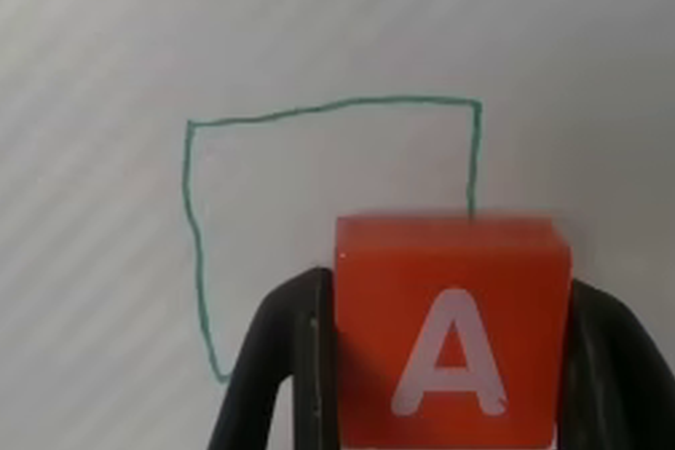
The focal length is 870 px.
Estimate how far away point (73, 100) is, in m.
0.121
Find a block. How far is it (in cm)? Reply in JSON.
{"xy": [448, 279], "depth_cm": 10.6}
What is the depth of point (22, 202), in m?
0.125
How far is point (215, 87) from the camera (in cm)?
12.1
